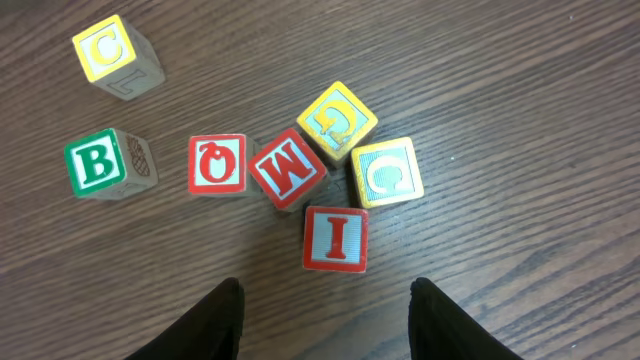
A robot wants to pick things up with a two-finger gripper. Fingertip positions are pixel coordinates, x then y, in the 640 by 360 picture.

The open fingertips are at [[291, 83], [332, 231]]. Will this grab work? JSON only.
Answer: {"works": false, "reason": "finger_hits_object"}

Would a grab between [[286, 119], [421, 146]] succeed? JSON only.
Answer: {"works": true}

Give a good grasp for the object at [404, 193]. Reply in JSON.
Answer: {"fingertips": [[266, 216], [374, 100]]}

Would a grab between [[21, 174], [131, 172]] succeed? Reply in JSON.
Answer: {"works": false, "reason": "finger_hits_object"}

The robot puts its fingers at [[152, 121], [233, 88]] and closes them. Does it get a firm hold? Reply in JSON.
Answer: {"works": false, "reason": "misses"}

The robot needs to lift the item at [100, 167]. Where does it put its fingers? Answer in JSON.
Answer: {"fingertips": [[75, 217], [179, 121]]}

